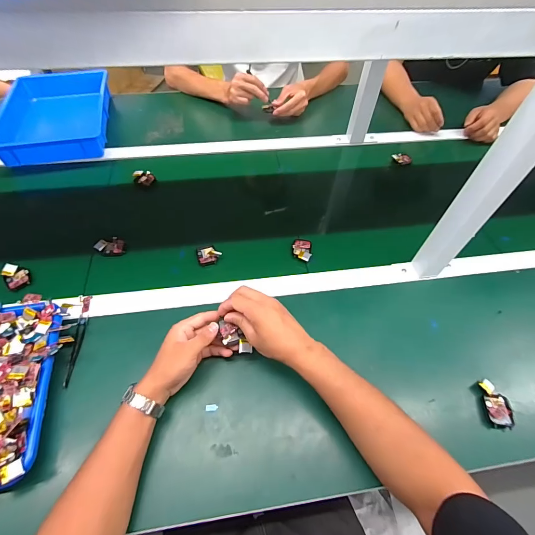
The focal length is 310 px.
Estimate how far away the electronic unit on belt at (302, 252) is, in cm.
61.6
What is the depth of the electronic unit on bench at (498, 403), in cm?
46.2
